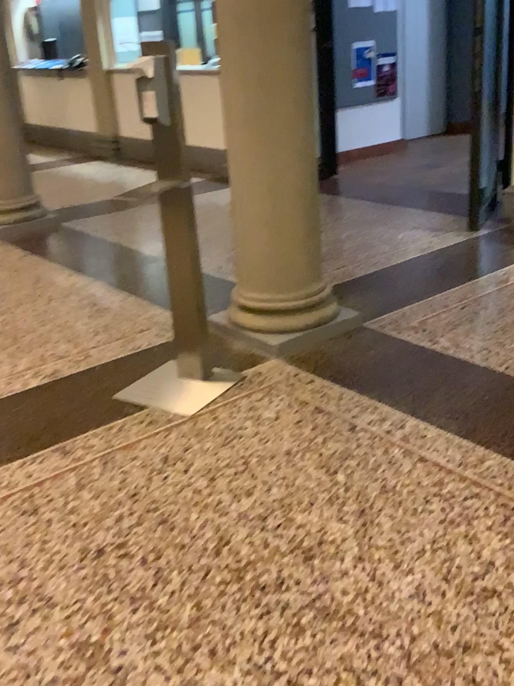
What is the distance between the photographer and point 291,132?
3.30 metres

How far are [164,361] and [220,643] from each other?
5.49 feet

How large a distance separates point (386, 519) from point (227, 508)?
1.57 feet

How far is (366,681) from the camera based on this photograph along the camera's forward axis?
1810 mm

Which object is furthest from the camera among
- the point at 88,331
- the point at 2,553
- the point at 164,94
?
the point at 88,331

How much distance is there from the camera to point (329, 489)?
2.54 metres

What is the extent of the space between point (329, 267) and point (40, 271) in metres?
1.84

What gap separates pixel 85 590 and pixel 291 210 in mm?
1874

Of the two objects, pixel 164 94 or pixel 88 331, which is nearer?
pixel 164 94

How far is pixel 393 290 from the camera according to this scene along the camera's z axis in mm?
4148

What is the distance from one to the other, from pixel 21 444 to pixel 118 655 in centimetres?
121

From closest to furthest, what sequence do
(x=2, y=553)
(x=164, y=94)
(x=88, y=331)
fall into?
1. (x=2, y=553)
2. (x=164, y=94)
3. (x=88, y=331)

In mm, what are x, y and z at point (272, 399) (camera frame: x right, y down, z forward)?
(63, 218, 3147)

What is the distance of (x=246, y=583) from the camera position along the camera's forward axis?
215cm

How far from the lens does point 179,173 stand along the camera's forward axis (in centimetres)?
302

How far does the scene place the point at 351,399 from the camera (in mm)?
3101

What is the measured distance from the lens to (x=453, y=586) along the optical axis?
2.08m

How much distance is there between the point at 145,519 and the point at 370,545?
0.68 m

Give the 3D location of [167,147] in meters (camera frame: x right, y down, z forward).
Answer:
(-0.34, -0.73, 2.97)

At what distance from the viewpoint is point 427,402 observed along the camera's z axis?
9.92 feet

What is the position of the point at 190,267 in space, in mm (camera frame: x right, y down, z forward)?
(-271, -307, 3250)

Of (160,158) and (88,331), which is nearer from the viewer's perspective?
(160,158)
